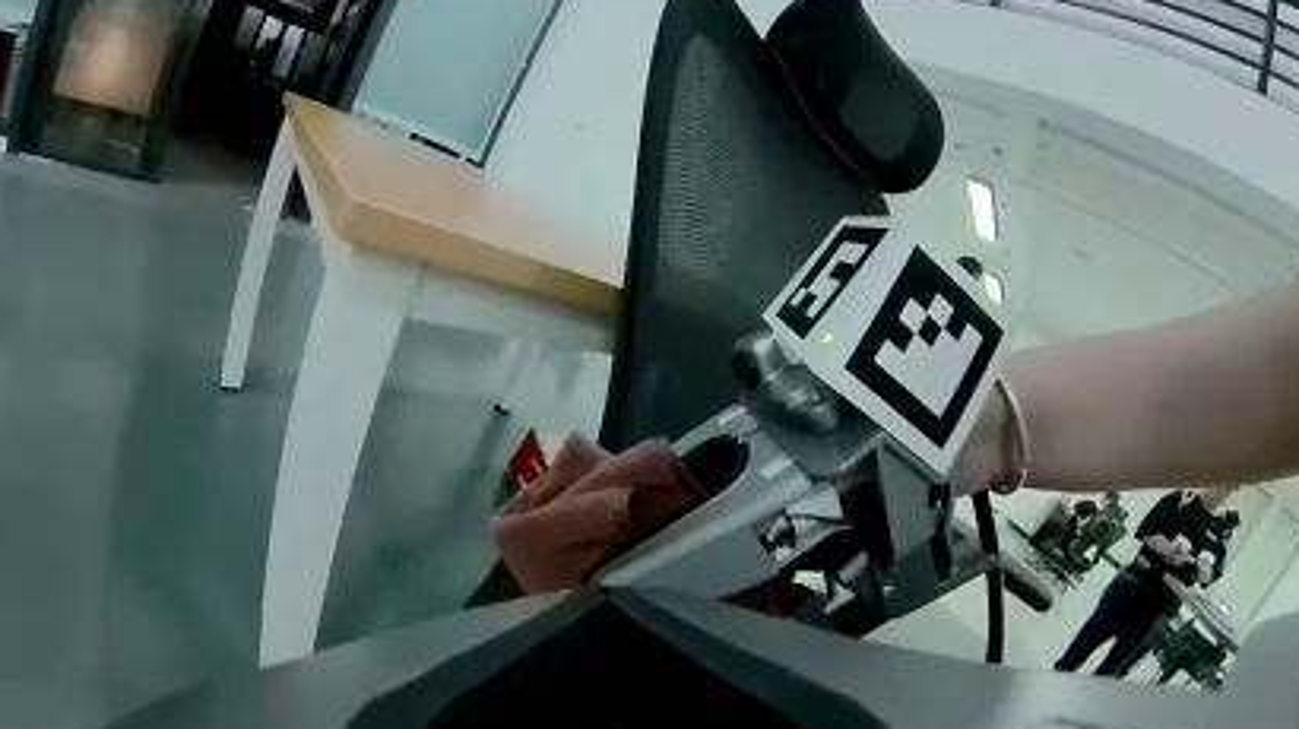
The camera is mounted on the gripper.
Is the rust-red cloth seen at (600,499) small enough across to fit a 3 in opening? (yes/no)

yes

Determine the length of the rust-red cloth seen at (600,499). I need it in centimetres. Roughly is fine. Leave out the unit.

8

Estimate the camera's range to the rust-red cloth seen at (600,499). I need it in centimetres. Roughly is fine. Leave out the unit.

18

